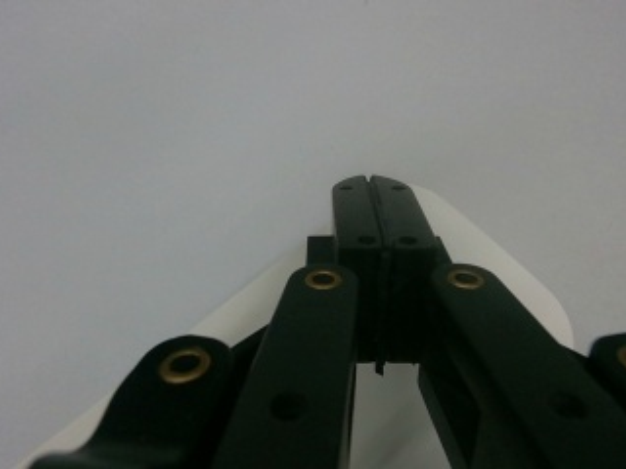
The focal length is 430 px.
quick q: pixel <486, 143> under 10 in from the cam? yep
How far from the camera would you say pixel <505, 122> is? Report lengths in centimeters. 16.7 cm
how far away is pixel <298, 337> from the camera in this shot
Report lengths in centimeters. 6.4 cm
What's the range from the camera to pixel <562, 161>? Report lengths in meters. 0.155 m
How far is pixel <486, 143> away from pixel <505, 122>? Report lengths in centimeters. 1.4 cm
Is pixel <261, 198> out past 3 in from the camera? yep
